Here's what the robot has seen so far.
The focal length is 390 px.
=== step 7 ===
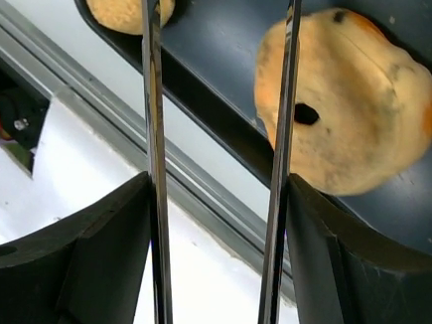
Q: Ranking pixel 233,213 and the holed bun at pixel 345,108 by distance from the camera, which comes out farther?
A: pixel 233,213
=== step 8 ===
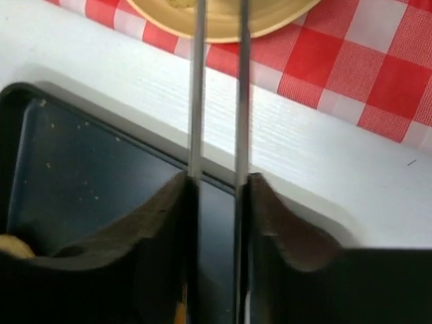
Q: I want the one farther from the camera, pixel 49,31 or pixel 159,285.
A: pixel 49,31
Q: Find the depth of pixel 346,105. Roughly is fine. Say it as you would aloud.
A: twenty-five centimetres
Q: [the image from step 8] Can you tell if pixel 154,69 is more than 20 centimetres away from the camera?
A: yes
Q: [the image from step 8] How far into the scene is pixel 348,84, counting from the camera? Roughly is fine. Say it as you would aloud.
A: twenty-four centimetres
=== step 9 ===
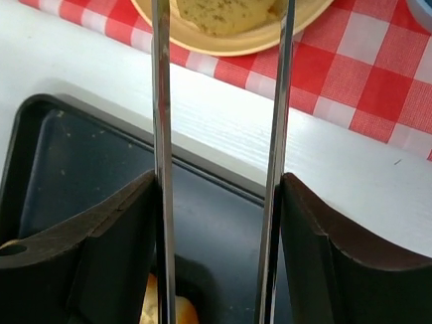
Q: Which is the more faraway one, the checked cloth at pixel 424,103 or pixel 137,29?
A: pixel 137,29
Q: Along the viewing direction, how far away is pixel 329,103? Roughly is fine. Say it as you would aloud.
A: twenty-eight centimetres
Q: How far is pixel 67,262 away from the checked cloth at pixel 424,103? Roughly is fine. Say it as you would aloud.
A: twenty-six centimetres
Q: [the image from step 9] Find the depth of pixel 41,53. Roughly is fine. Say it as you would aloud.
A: forty centimetres
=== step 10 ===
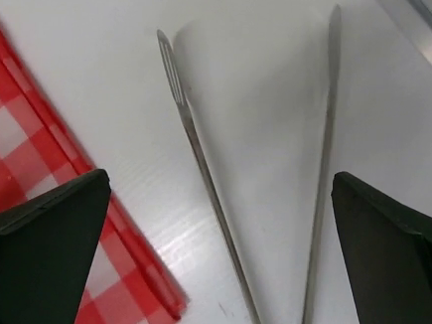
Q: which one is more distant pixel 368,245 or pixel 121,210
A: pixel 121,210
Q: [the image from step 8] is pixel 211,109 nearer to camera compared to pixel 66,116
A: yes
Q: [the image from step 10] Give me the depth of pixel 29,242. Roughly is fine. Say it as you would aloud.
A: ten centimetres
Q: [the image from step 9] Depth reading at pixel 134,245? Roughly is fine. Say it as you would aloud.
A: twelve centimetres
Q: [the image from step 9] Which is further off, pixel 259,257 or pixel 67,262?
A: pixel 259,257
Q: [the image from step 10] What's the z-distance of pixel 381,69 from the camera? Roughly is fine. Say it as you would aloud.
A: twenty-eight centimetres
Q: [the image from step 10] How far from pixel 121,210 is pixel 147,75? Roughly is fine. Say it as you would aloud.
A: ten centimetres
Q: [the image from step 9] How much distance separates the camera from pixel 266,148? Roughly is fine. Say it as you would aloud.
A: thirty-two centimetres
